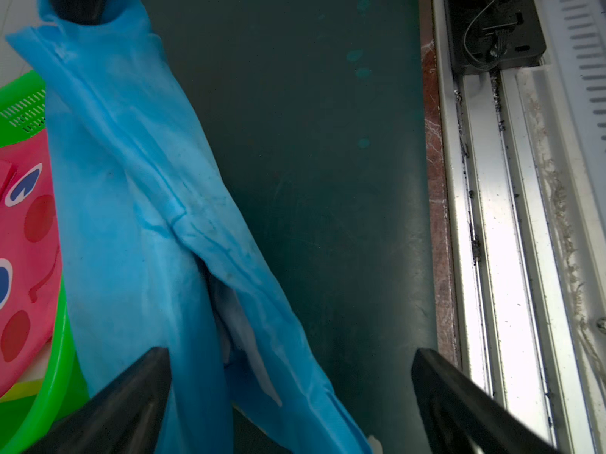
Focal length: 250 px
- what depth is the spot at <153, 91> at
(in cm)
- The spot at <153, 91> sits about 10.1 centimetres away.
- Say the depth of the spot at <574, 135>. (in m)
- I'd estimate 0.209 metres.
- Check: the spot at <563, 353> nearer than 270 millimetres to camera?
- yes
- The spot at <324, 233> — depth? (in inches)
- 9.2 inches, roughly.
